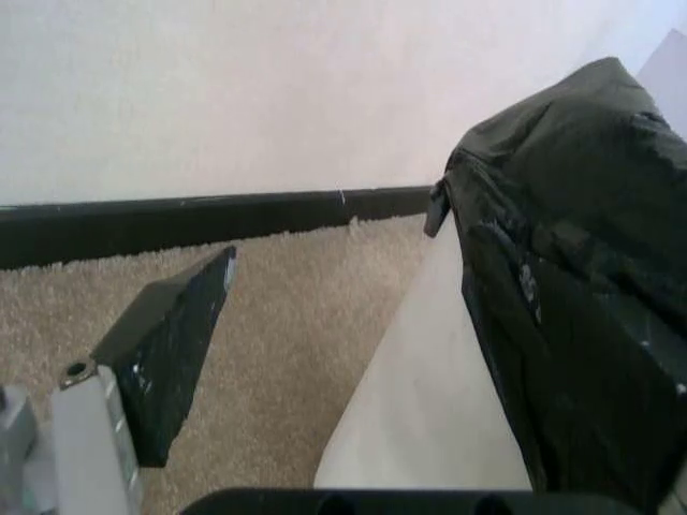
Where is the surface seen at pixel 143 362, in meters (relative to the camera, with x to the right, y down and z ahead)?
(-0.043, 0.017, 0.076)

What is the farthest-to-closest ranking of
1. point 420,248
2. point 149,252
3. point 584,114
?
point 420,248
point 149,252
point 584,114

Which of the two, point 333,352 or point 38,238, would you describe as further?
point 333,352

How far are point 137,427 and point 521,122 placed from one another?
0.527ft

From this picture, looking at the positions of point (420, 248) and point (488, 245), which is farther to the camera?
point (420, 248)

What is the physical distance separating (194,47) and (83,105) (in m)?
0.094

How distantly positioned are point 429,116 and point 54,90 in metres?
0.483

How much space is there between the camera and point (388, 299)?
53.7cm

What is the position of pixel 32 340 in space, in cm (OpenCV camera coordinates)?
(-25.8, 5.1, 29.0)

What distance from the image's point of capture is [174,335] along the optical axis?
0.087 m

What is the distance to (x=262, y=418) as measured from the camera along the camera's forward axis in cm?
34.5

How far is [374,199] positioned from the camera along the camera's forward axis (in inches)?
23.62

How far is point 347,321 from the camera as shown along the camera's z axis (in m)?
0.473

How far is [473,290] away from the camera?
12.9 cm

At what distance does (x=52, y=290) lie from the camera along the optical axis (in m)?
0.318

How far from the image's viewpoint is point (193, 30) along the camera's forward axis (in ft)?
0.941

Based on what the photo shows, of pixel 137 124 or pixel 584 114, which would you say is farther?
pixel 137 124

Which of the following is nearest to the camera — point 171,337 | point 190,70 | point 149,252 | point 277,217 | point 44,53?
point 171,337

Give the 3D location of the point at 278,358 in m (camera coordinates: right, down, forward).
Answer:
(-0.067, 0.085, 0.392)

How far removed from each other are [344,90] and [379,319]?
0.242m

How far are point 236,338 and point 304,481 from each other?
134 millimetres

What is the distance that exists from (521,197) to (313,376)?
1.025 feet

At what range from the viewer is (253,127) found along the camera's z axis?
37.8 cm
